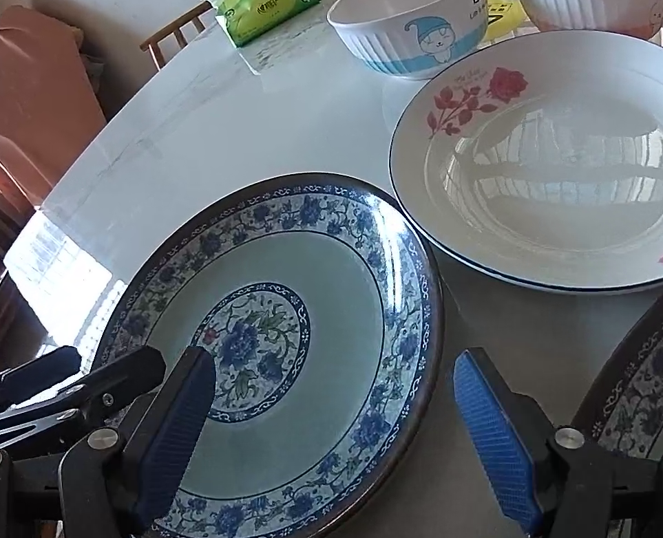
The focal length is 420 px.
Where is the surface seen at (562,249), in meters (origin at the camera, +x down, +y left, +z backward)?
(-0.007, -0.091, -0.149)

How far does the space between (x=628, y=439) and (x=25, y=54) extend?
2.50 meters

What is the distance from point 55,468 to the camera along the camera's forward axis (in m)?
0.07

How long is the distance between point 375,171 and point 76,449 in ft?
0.65

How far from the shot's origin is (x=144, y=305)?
228 millimetres

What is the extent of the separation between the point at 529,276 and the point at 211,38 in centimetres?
68.9

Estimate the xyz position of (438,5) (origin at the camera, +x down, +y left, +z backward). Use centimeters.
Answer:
(-14.1, -5.8, -19.0)

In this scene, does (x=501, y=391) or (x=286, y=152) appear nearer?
(x=501, y=391)

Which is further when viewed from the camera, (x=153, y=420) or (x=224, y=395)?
(x=224, y=395)

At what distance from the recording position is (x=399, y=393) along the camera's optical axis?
0.13m

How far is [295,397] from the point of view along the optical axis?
0.16 m

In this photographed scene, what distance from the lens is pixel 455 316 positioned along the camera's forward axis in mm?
157

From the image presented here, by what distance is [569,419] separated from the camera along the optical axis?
4.53 inches

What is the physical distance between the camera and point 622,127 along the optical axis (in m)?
0.17

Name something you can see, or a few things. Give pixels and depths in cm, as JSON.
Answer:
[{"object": "white rose plate", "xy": [569, 168], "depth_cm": 16.9}, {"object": "blue-and-white bowl", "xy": [410, 17], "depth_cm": 19.8}]

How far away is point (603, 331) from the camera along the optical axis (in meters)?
0.12

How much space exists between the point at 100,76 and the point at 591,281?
2.67 m

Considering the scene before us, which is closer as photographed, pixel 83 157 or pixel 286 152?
pixel 286 152
